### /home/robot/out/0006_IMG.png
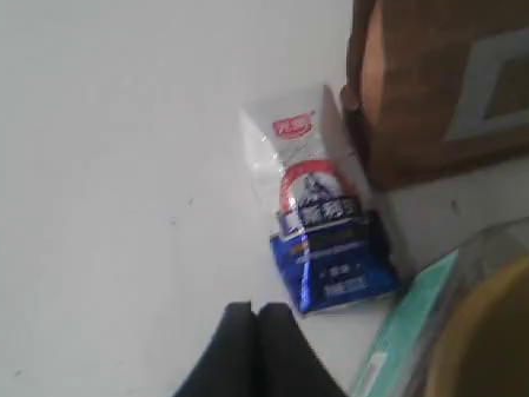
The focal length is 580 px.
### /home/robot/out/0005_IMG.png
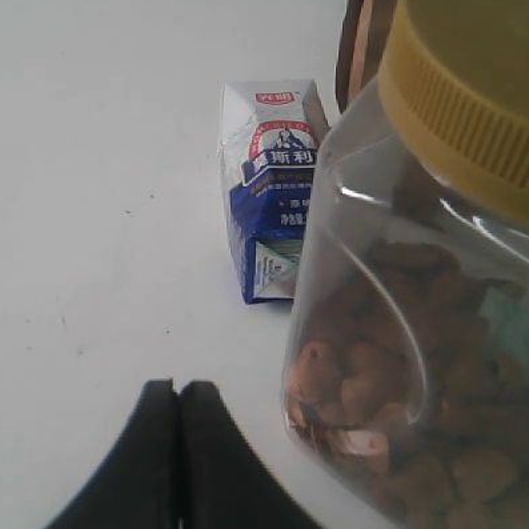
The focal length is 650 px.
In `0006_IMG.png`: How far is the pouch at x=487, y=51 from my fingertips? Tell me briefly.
Distance from the fingertips to the pouch at x=487, y=51: 14.0 cm.
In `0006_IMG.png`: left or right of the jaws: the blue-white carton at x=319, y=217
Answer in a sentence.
The lateral correction needed for the blue-white carton at x=319, y=217 is to the right.
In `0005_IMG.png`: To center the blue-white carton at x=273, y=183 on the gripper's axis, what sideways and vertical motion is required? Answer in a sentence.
To face the blue-white carton at x=273, y=183 head-on, the hand should translate 3.8 cm to the right and 0.8 cm up.
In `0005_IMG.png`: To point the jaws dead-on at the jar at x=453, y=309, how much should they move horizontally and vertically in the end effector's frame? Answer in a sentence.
The horizontal and vertical correction to target the jar at x=453, y=309 is 5.7 cm to the right and 1.3 cm up.
